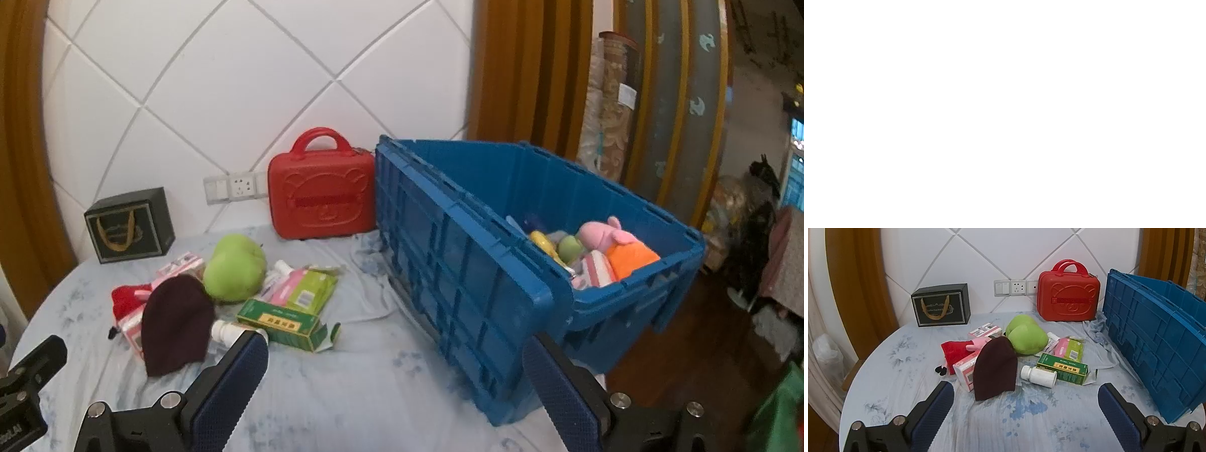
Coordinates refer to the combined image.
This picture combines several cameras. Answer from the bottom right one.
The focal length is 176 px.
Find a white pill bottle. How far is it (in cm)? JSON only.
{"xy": [1039, 375], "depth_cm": 48.3}
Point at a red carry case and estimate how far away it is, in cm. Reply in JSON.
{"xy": [1069, 298], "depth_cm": 77.7}
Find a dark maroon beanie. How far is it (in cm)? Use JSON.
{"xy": [995, 371], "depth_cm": 48.7}
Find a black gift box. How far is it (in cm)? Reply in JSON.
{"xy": [942, 305], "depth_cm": 69.3}
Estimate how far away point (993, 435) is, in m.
0.366
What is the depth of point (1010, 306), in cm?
91.7
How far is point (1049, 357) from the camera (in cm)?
54.0
